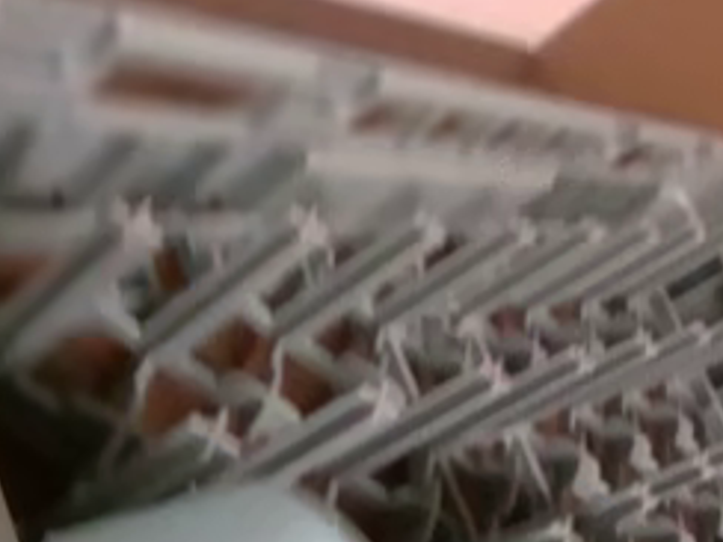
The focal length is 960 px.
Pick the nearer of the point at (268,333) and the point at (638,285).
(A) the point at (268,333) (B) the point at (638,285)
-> A
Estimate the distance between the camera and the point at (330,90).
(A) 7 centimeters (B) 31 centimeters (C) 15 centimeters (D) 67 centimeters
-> B
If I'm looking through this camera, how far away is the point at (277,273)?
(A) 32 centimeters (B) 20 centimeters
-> A
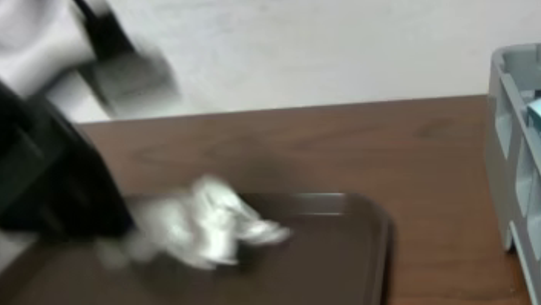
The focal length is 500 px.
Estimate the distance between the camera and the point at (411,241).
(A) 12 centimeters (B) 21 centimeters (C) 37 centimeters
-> C
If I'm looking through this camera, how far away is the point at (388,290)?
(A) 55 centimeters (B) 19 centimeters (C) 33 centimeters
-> C
